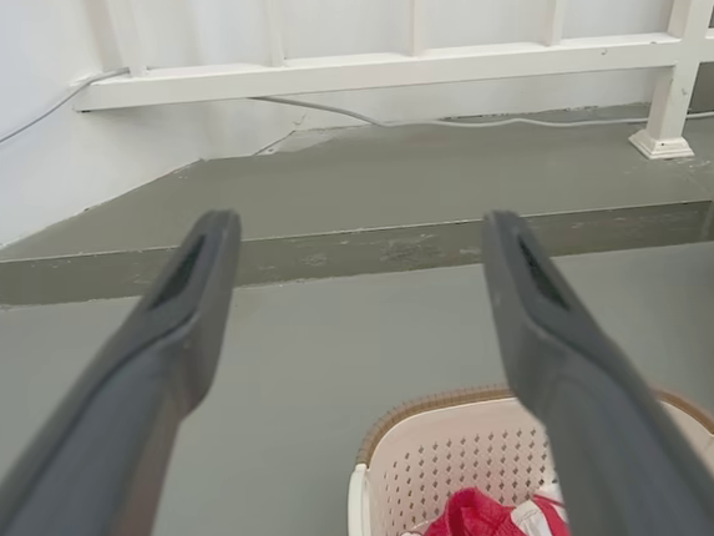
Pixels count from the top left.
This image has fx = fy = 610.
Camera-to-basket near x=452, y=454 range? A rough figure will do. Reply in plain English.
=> That's 527 mm.
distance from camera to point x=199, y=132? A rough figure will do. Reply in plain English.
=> It's roughly 966 mm from the lens.
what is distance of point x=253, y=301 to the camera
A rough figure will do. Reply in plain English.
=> Maybe 813 mm.
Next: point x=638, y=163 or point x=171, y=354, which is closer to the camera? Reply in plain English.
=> Point x=171, y=354 is the nearer one.
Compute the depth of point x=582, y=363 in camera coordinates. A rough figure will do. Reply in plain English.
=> The depth is 76 mm.
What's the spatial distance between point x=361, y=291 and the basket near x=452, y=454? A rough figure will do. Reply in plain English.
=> Somewhere around 325 mm.
